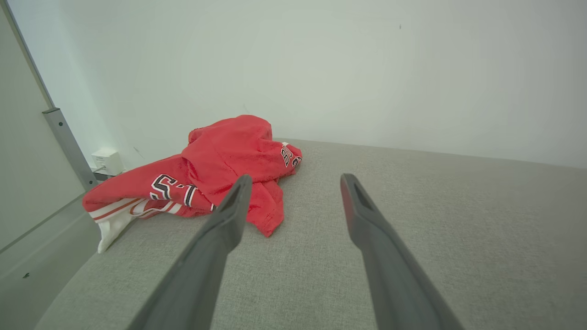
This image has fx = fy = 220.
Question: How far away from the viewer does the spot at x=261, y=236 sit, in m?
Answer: Around 0.269 m.

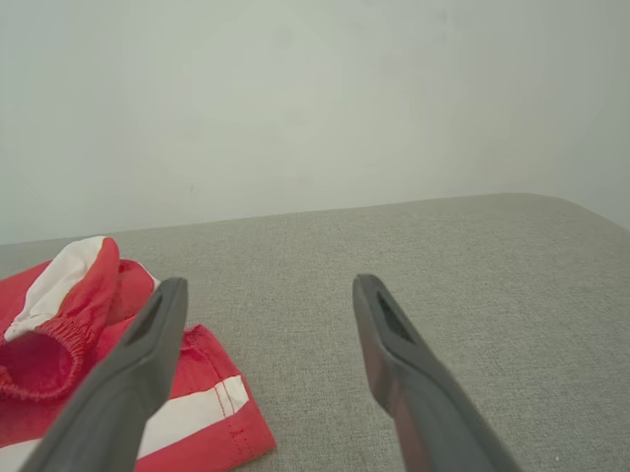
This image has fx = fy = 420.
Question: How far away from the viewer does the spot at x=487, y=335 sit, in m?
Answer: Around 0.275 m.

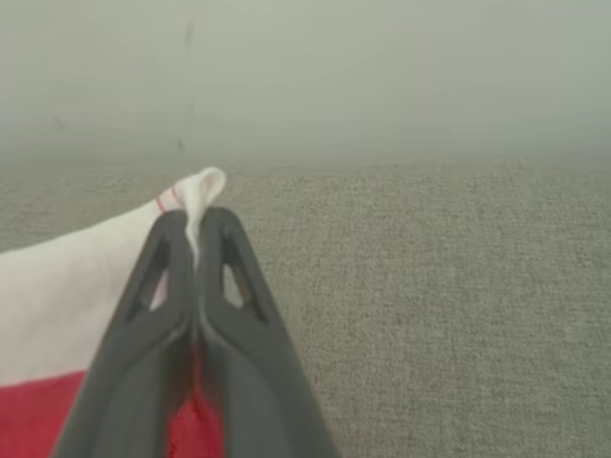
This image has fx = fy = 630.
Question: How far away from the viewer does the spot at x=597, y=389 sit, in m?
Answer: Around 0.186 m.

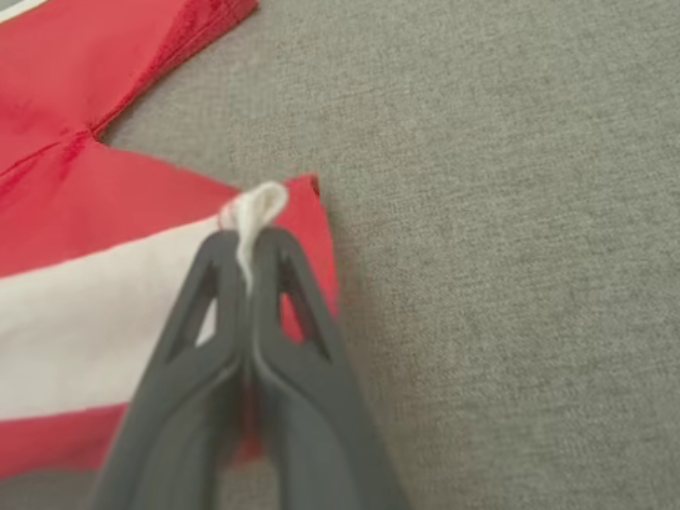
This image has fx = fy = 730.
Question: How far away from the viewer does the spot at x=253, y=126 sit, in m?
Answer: Around 0.251 m.

